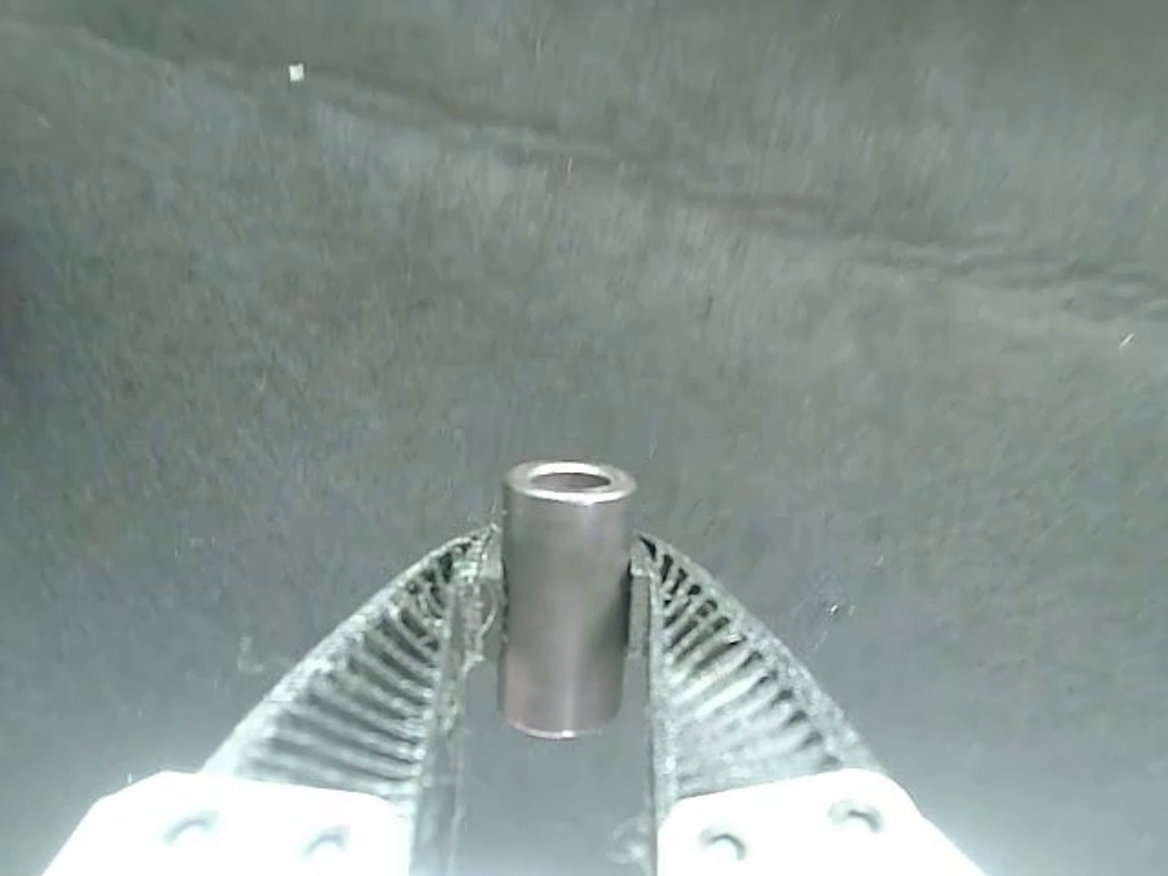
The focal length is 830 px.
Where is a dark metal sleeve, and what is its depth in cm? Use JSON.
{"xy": [566, 510], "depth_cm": 11.4}
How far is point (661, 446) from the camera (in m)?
0.24
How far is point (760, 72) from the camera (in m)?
0.25
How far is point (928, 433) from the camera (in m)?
0.24
